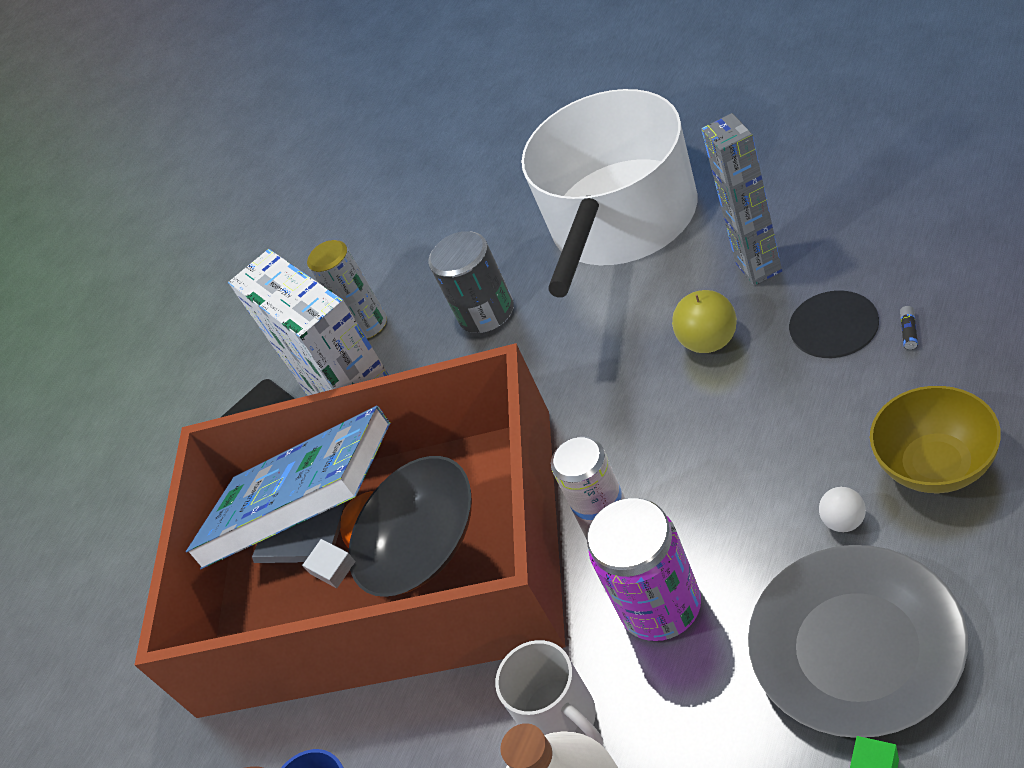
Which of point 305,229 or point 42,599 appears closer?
point 42,599

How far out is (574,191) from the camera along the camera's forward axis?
1583 mm

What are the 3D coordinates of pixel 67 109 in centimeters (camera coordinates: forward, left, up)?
(220.9, 82.5, 50.9)

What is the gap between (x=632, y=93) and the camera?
1499 millimetres

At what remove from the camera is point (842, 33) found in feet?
5.32

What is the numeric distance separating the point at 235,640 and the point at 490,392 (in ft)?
1.24

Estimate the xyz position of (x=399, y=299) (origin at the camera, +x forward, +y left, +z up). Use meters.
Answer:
(1.562, 0.148, 0.111)

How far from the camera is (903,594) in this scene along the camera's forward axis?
1.07m

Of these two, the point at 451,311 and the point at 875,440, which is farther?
the point at 451,311

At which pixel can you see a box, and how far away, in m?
(306, 325), 1.259 m

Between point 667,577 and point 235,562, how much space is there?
54.5cm

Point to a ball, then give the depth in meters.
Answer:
[842, 509], 1.108 meters

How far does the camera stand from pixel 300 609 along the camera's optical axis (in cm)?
128.2

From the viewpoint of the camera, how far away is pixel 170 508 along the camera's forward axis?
1.27m

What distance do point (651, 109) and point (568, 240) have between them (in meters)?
0.28

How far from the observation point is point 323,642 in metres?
1.13

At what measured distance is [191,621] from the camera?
1.25 m

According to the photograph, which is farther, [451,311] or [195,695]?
[451,311]

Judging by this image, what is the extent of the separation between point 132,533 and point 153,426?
0.558ft
